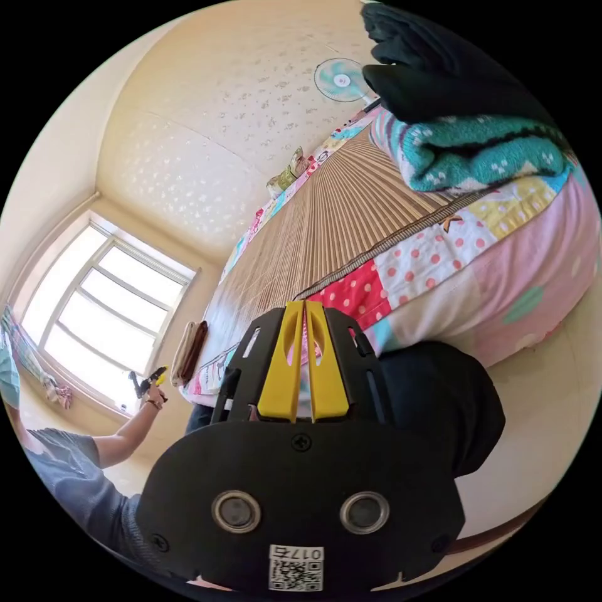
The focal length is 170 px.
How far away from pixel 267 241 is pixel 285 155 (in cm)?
106.3

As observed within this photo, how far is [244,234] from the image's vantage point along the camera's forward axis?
1.683 meters

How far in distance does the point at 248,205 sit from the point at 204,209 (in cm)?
48.8

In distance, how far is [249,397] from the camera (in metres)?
0.062

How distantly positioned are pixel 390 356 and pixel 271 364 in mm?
149

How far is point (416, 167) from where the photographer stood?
11.7 cm

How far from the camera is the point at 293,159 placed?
1.069 metres

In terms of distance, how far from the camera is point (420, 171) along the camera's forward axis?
0.392 ft

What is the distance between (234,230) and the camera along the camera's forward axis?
1.736 meters

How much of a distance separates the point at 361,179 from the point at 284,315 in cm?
39.2

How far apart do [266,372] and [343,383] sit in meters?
0.033

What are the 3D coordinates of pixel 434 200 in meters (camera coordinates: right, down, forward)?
(0.161, -0.127, 0.152)

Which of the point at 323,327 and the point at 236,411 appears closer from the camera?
the point at 236,411

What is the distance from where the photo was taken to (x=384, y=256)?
17.8cm

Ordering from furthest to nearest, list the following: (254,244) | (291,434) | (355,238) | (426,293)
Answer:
(254,244)
(355,238)
(426,293)
(291,434)

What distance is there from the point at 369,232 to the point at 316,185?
1.669ft

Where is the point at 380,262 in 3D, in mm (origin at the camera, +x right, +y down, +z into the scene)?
(87, -49, 179)

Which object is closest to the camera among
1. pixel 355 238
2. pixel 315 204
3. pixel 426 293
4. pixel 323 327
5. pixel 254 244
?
pixel 323 327

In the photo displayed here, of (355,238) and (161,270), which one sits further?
(161,270)

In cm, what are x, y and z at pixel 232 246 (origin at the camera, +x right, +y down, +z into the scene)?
(-80.5, -70.1, 190.4)

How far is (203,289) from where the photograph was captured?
1819 mm

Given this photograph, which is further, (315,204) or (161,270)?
(161,270)

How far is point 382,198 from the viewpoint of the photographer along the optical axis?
232 mm
